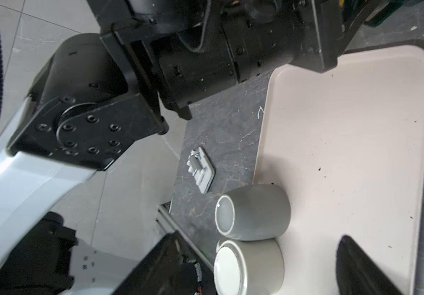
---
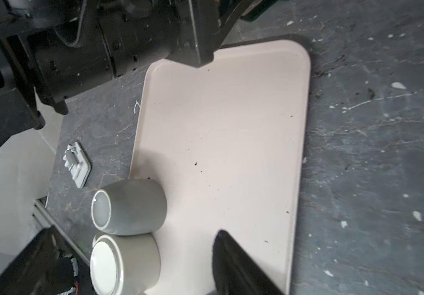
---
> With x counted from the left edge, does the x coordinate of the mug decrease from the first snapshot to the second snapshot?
yes
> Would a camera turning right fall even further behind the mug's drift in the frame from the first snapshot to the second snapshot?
yes
